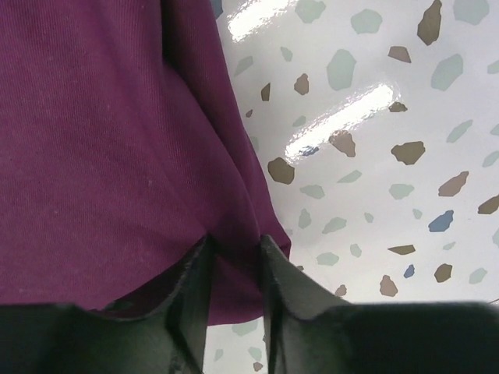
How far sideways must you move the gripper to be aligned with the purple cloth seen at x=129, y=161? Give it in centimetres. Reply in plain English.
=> Estimate: 5.8 centimetres to the left.
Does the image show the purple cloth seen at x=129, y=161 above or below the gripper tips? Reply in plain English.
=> In the image, the purple cloth seen at x=129, y=161 is above the gripper tips.
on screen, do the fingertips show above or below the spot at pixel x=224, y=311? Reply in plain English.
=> The fingertips appear above the spot at pixel x=224, y=311 in the picture.
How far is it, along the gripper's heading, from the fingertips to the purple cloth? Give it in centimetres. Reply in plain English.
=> 3.7 centimetres.
